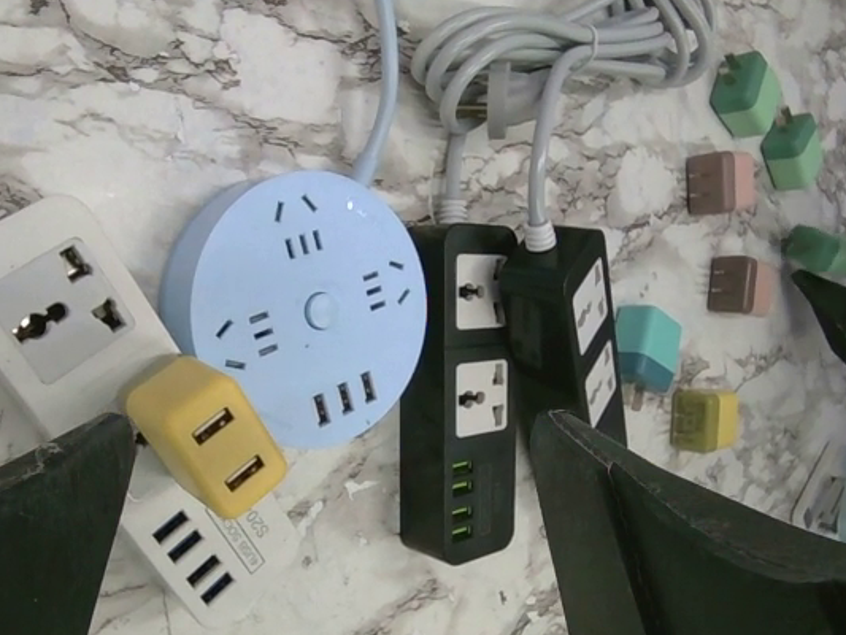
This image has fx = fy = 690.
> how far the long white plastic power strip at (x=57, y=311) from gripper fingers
110 mm
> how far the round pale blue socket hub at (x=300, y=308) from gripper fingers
119 mm
